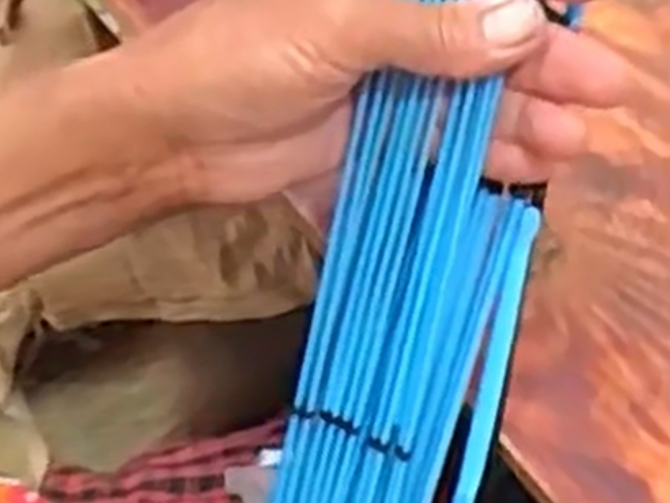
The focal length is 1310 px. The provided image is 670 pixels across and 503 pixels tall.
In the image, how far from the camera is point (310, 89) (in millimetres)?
374

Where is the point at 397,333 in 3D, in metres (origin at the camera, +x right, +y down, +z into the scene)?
(0.021, 0.028, 0.445)

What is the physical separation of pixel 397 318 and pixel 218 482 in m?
0.25

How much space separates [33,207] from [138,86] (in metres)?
0.06

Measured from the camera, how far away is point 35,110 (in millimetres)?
387

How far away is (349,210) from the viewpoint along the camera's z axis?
1.406 ft

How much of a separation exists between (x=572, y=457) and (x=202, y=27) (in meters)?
0.19

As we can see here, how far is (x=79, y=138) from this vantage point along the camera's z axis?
38.8 centimetres

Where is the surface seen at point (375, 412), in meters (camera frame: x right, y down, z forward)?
(0.014, 0.054, 0.448)

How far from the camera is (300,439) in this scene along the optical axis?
45.8 centimetres

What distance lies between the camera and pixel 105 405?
42.83 inches

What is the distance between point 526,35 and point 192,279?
1.772 ft

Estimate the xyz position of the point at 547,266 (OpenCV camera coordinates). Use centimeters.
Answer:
(7.8, 0.5, 47.9)

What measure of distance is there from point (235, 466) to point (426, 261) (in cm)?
27.1

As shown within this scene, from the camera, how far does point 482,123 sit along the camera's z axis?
41.0cm

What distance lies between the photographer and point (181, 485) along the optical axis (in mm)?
659

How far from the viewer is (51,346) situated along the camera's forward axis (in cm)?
109.1
